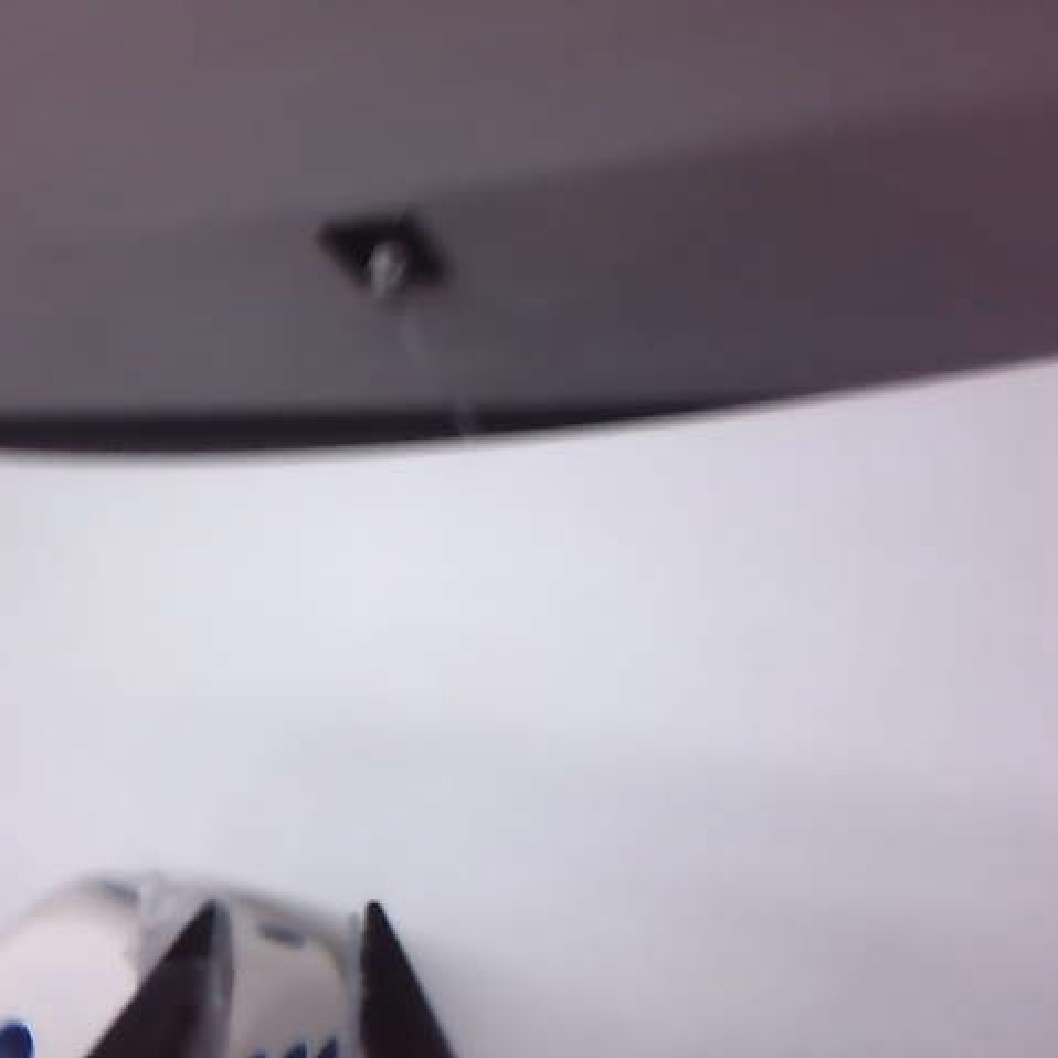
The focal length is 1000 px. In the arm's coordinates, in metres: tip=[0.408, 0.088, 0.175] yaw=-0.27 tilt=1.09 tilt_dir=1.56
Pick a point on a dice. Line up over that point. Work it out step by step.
Dice: at (85, 970)
Going straight down, the gripper lands at: (712, 1010)
Offset right in the picture ≈ -0.143 m
Offset up in the picture ≈ 0.005 m
Picture right, in the arm's axes = (cos(yaw), sin(yaw)) = (cos(-0.27), sin(-0.27)) = (0.964, -0.267)
Picture up, in the arm's axes = (-sin(yaw), cos(yaw)) = (0.267, 0.964)
Move = offset right × picture right + offset up × picture up = -0.143 × (0.964, -0.267) + 0.005 × (0.267, 0.964) = (-0.137, 0.043) m
Target = tip + move = (0.408, 0.088) + (-0.137, 0.043) = (0.271, 0.131) m
Length of the move = √((-0.137)² + 0.043²) = 0.144 m
Already lined up (within 0.02 m)? 0.144 ≥ 0.02, so no
